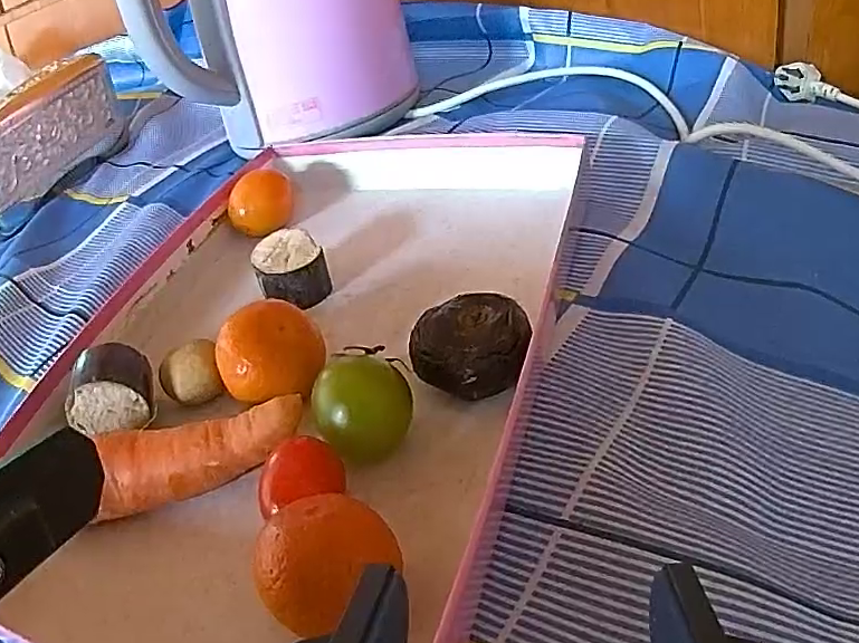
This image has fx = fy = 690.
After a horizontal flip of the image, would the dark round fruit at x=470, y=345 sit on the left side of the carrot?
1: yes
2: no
1
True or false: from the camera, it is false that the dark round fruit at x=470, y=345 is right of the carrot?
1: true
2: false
2
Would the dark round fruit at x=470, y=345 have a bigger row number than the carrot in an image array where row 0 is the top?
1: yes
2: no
2
